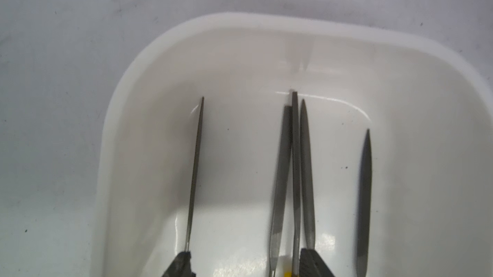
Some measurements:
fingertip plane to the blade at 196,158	6 cm
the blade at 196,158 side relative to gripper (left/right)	Left
